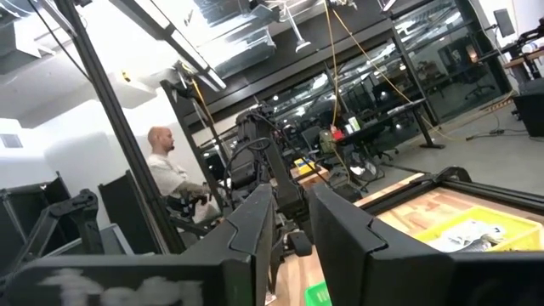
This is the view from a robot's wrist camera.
- How much distance separates the camera from point (62, 68) in feet? Tell me briefly.
- 9.6 feet, roughly.
- How much distance separates the camera from point (307, 71) in feet? Tell me briefly.
- 15.0 feet, roughly.
- How much distance separates the camera from point (375, 69) in feet? Tell me briefly.
- 14.9 feet, roughly.
- How much distance separates the camera from point (355, 164) in feet? Tell me briefly.
- 13.9 feet, roughly.
- How much distance separates the camera from point (102, 41) in feet? Tell me briefly.
- 8.7 feet, roughly.
